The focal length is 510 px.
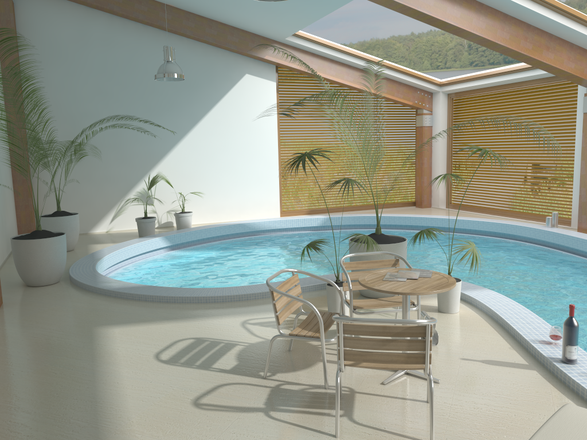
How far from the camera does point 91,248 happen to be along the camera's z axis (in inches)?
363

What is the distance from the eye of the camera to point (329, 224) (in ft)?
39.4

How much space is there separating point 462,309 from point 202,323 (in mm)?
2667

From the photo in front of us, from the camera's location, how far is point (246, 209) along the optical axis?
12.2 metres

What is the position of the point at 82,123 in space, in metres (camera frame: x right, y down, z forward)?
(-4.40, -2.01, 10.59)

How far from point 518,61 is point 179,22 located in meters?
11.7

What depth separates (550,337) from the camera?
161 inches

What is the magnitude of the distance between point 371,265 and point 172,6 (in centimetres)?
849

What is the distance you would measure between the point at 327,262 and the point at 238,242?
9.14 feet

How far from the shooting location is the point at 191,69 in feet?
37.1

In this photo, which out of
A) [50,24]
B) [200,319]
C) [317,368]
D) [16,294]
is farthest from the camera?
[50,24]

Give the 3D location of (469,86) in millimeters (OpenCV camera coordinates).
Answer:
(4220, -3204, 12170)

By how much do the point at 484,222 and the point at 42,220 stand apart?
337 inches

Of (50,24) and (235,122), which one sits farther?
(235,122)

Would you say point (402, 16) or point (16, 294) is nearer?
point (16, 294)

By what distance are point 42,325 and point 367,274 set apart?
3.38m

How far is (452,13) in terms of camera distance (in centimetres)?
749

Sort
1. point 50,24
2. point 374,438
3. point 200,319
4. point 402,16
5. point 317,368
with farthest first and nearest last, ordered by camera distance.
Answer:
point 402,16
point 50,24
point 200,319
point 317,368
point 374,438

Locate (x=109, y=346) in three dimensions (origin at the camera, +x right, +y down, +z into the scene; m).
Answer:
(-1.63, 1.12, 4.49)

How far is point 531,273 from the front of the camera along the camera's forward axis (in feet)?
25.0

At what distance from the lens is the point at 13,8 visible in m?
9.73

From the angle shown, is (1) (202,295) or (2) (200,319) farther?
(1) (202,295)

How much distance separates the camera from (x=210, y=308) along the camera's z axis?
551cm
